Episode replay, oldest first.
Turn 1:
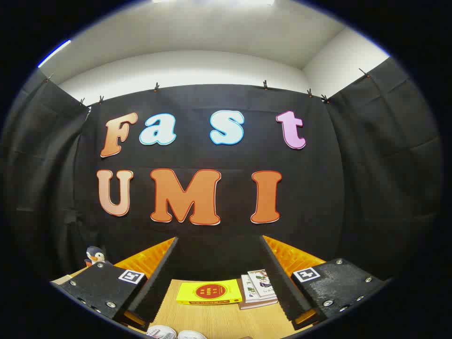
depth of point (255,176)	77.0 cm
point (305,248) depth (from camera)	69.5 cm
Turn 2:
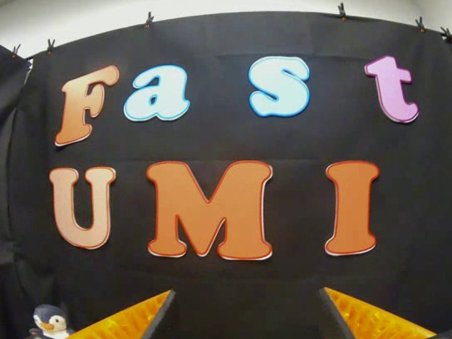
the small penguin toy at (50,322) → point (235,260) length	56.3 cm
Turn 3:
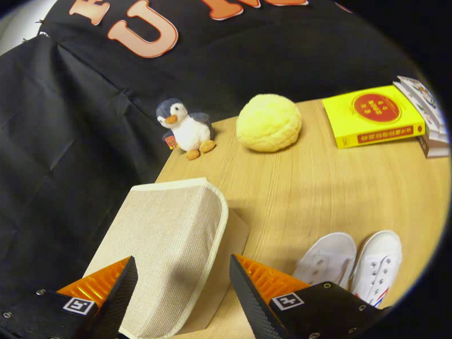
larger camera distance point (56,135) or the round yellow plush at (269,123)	point (56,135)
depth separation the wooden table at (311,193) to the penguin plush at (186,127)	21.1 cm
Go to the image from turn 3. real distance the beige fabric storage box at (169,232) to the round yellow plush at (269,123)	33.5 cm
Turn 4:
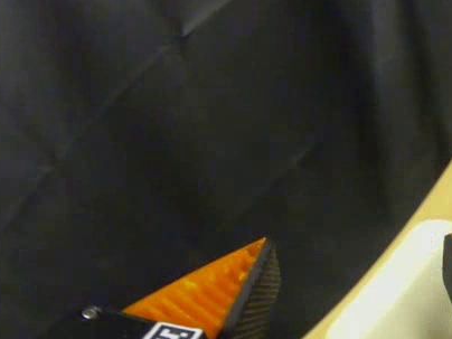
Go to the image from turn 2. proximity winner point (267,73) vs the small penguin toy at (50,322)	the small penguin toy at (50,322)
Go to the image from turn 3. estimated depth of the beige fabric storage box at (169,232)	20.6 cm
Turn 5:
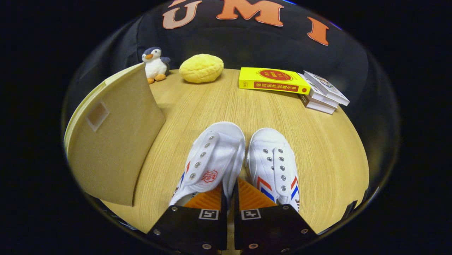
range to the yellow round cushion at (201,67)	32.9 cm
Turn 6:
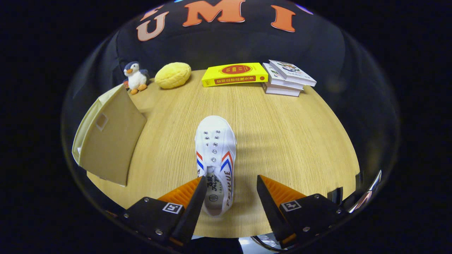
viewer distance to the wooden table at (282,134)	29.2 cm
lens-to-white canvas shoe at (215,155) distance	19.2 cm
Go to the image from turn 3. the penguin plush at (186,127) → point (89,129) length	56.4 cm
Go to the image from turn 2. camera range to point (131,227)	77.4 cm
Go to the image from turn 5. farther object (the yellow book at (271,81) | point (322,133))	the yellow book at (271,81)
